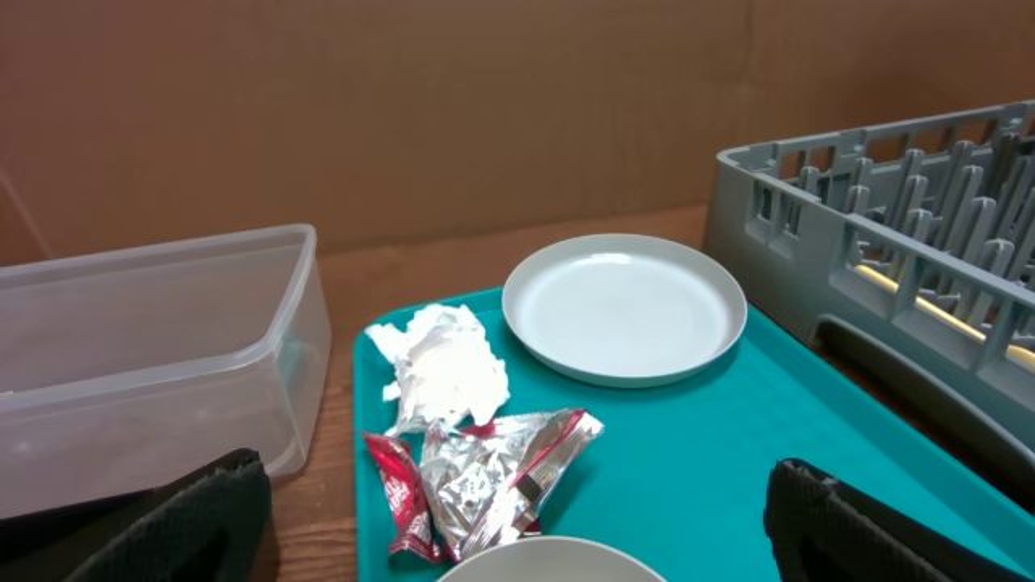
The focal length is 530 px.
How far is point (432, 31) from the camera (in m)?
0.52
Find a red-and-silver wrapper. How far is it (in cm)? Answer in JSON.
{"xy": [494, 468], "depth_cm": 27.4}
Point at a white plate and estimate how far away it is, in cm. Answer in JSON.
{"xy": [623, 306], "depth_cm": 44.8}
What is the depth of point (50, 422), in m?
0.26
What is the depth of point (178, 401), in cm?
26.6
